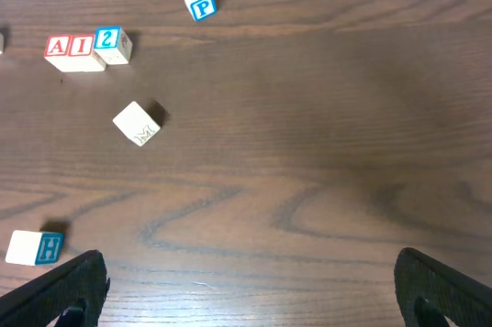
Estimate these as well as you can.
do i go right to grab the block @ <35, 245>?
No

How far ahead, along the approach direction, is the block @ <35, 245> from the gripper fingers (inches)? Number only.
5.9

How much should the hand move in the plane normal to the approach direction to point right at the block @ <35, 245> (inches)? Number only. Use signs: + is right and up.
-8.0, -4.6

